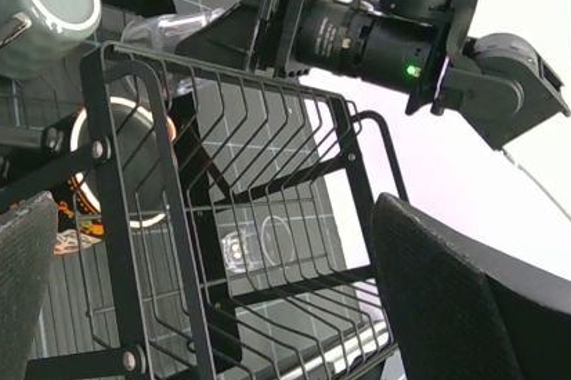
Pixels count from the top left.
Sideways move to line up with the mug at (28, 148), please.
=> left 5 inches
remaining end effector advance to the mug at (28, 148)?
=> 6 inches
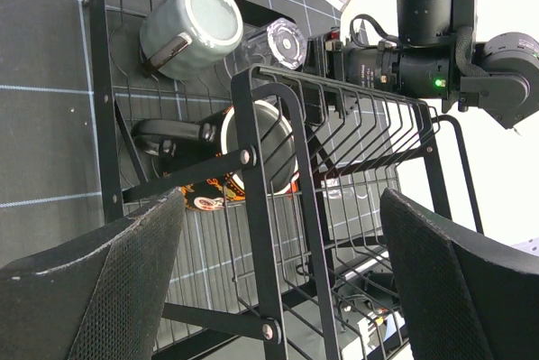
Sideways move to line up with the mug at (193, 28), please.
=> left 4 inches
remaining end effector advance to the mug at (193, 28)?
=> 9 inches
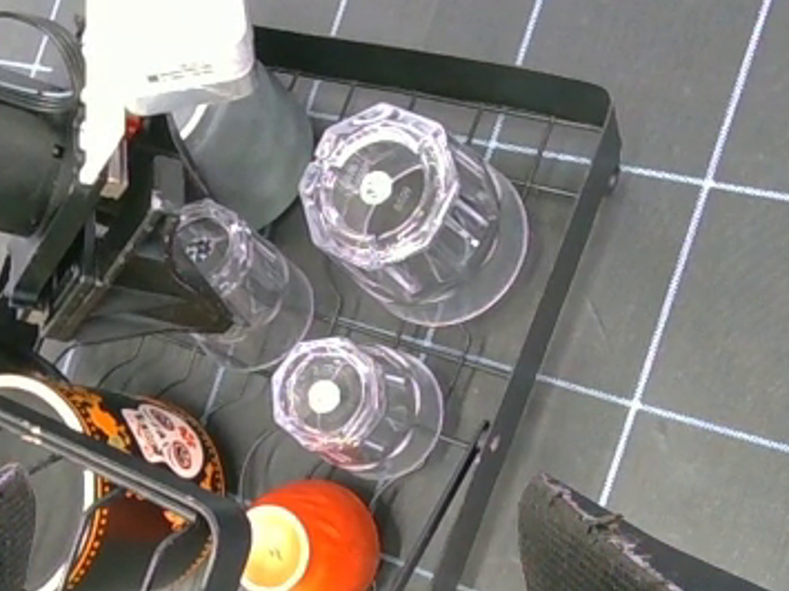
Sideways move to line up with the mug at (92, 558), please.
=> left 3 inches
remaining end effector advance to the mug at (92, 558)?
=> 4 inches
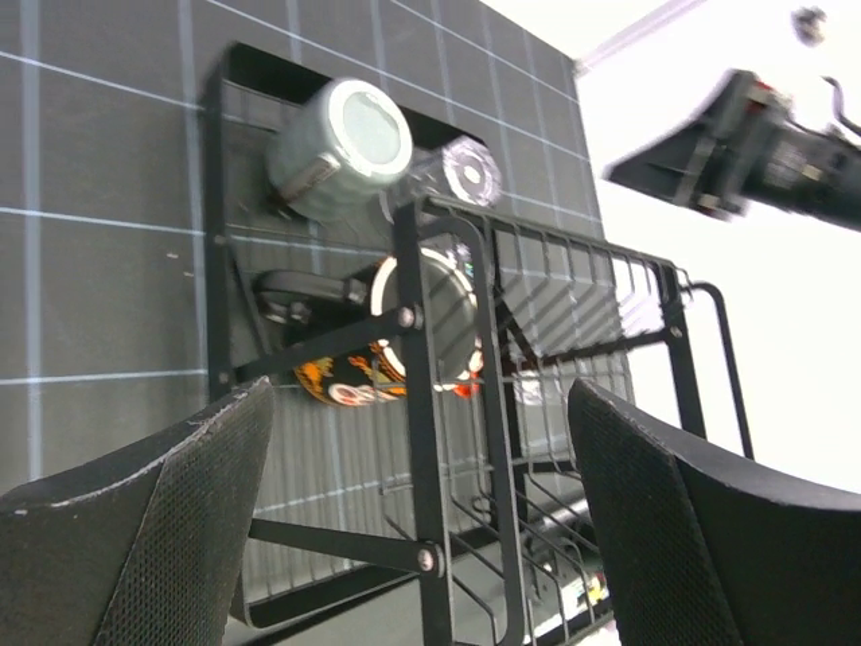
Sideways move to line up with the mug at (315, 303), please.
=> left 3 inches
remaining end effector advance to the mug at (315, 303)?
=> 7 inches
